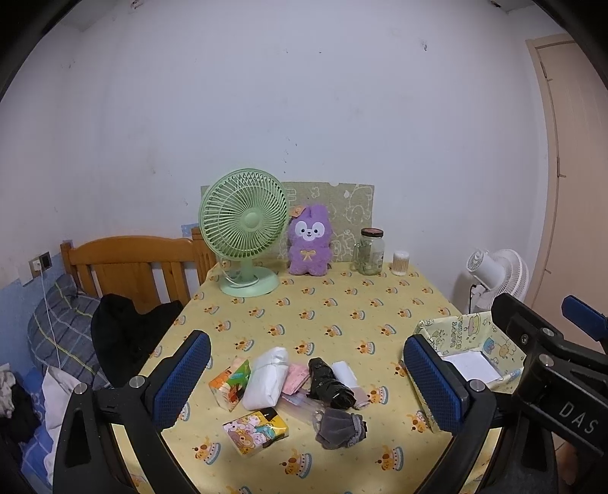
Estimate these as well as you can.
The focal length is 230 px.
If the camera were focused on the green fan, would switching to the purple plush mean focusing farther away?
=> yes
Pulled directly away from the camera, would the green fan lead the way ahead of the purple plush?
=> no
